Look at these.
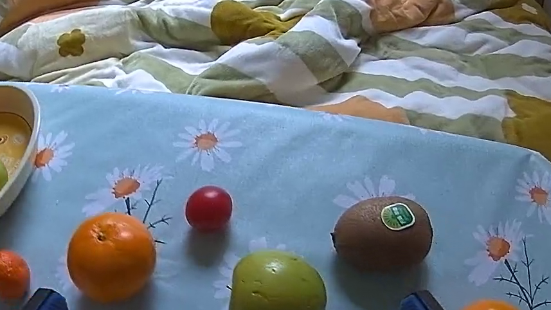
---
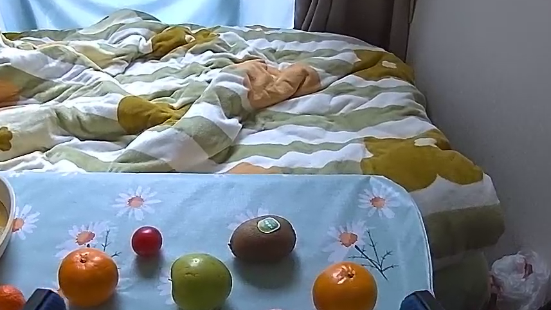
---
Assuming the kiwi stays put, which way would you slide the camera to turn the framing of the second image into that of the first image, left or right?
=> Left.
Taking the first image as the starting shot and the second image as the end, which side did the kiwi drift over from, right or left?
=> Right.
